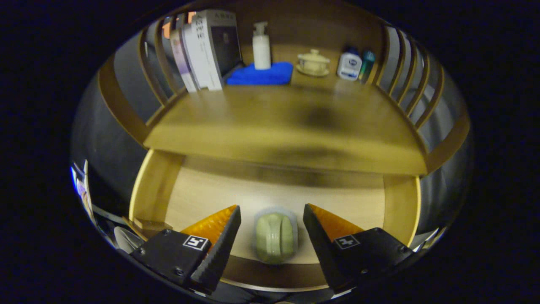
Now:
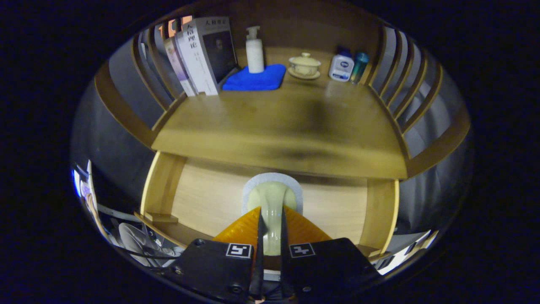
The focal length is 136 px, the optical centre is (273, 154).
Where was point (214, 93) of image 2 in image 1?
[218, 88]
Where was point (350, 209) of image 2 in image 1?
[367, 213]
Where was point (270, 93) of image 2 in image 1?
[278, 88]
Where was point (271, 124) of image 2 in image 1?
[282, 118]
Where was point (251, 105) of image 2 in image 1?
[258, 100]
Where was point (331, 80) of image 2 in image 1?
[340, 79]
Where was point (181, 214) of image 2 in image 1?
[176, 223]
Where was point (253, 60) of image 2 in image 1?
[260, 56]
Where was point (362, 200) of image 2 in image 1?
[380, 203]
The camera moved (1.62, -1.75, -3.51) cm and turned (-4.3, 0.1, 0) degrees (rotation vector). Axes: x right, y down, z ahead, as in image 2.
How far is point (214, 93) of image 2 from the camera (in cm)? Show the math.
Same point in image 1: (218, 88)
Lens distortion: too large to triangulate
Depth by eye ≈ 27.2 cm
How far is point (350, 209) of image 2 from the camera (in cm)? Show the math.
Same point in image 1: (367, 213)
Lens distortion: too large to triangulate
Depth by eye ≈ 23.9 cm
